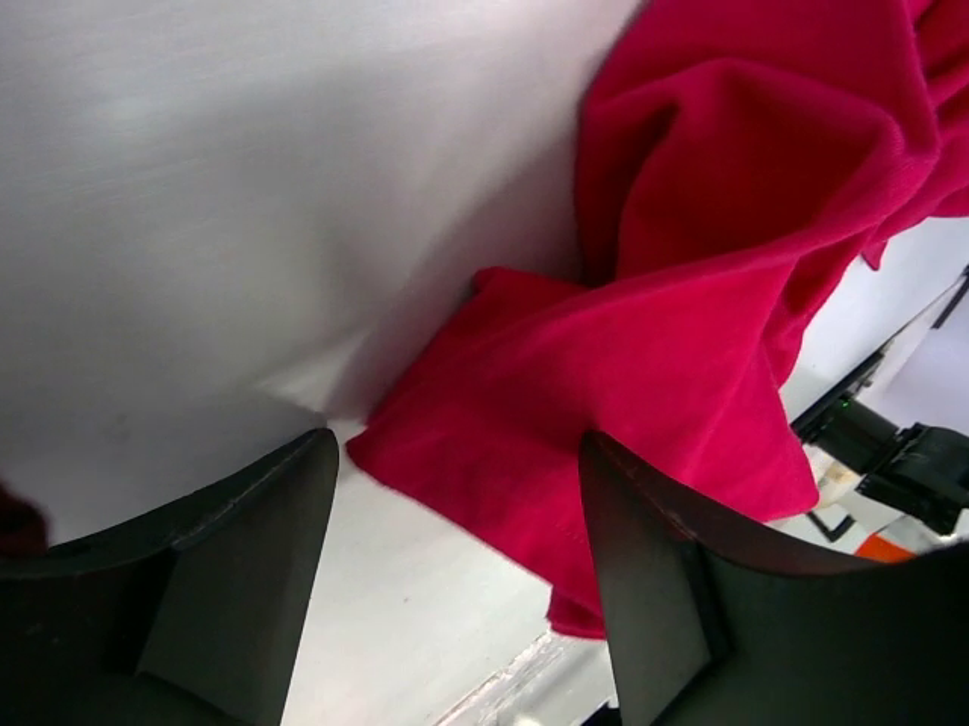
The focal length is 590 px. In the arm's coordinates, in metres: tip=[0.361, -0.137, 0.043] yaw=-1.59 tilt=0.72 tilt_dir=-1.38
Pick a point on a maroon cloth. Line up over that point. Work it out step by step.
Maroon cloth: pixel (765, 136)
Spot straight below the gripper: (456, 439)
Gap right in the picture ≈ 0.060 m
Gap up in the picture ≈ 0.069 m
Picture right, in the arm's axes = (cos(yaw), sin(yaw)) = (cos(-1.59), sin(-1.59)) = (-0.019, -1.000)
Picture up, in the arm's axes = (-sin(yaw), cos(yaw)) = (1.000, -0.019)
Move = gap right × picture right + gap up × picture up = 0.060 × (-0.019, -1.000) + 0.069 × (1.000, -0.019) = (0.068, -0.061) m
Goal = tip + move = (0.361, -0.137) + (0.068, -0.061) = (0.429, -0.198) m
Distance to move = √(0.068² + (-0.061)²) = 0.091 m
Lined up already (within 0.02 m)? 0.091 ≥ 0.02, so no
